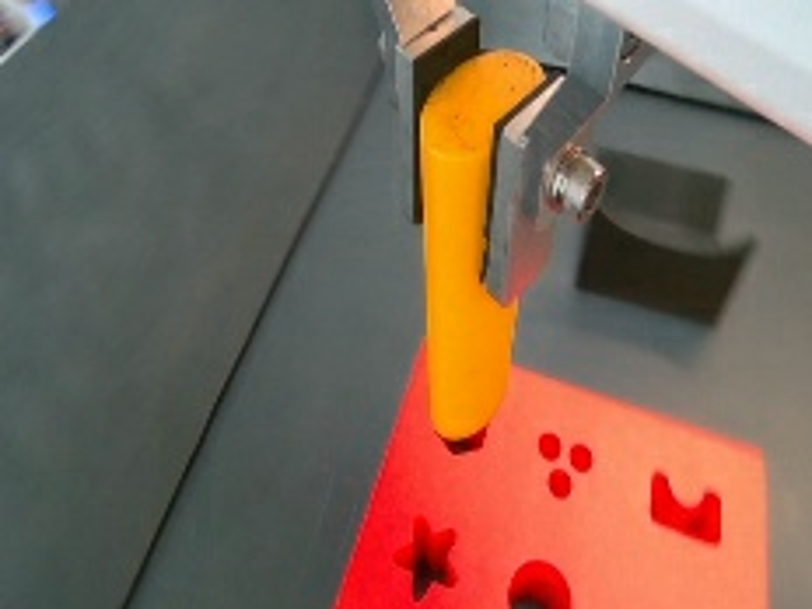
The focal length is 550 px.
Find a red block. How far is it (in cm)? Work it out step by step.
Pixel: (575, 596)
Opposite edges: (348, 574), (764, 574)
Span in pixels = 764 − 348 = 416 px
Actual span ≈ 23.6 cm
Depth = focal length × actual span ÷ span in pixels = 550 × 23.6 ÷ 416 = 31.2 cm
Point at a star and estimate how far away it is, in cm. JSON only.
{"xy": [428, 561], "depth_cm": 34.4}
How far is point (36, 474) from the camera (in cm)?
32.0
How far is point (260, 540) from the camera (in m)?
0.371
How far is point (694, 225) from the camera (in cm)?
48.8
